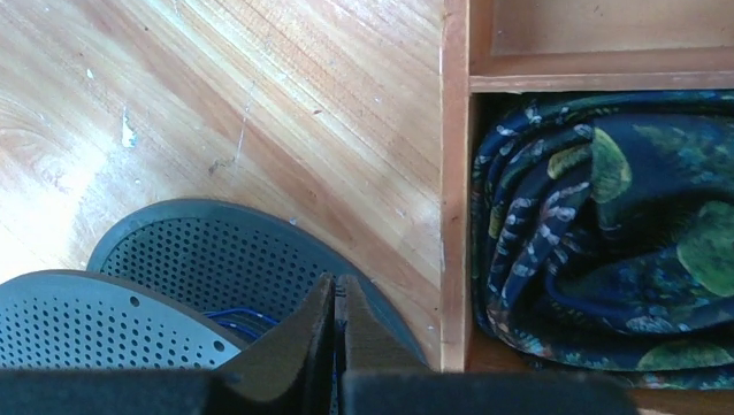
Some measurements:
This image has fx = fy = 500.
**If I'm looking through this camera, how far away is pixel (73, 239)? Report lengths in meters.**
roughly 0.247 m

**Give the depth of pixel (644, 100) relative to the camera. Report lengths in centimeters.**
roughly 9.6 cm

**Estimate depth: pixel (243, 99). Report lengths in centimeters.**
roughly 18.3 cm

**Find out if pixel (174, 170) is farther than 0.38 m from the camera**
no

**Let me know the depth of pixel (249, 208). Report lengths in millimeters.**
roughly 201 mm

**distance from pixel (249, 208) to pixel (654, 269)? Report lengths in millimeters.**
roughly 148 mm

